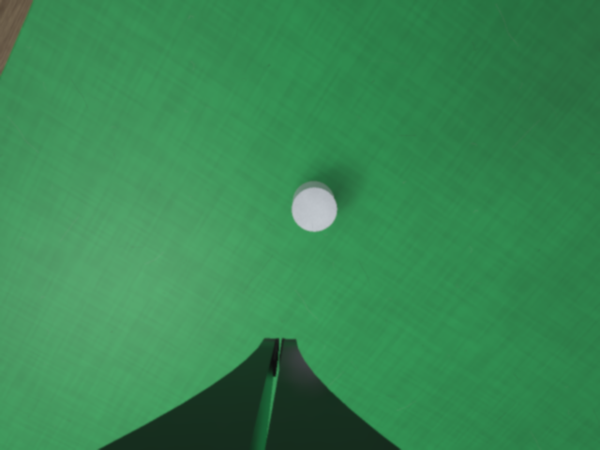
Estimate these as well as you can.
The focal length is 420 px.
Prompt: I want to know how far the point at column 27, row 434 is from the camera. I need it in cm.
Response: 31.7 centimetres

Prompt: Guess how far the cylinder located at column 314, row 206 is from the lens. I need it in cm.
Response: 24.5 centimetres

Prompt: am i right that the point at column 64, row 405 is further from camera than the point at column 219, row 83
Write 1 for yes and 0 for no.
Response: 1

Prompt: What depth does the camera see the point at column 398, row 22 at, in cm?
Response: 23.9 centimetres

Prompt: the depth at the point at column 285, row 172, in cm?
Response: 26.3 centimetres

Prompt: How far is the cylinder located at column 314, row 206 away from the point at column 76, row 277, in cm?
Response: 17.1 centimetres

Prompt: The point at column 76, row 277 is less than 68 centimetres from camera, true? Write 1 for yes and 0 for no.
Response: 1

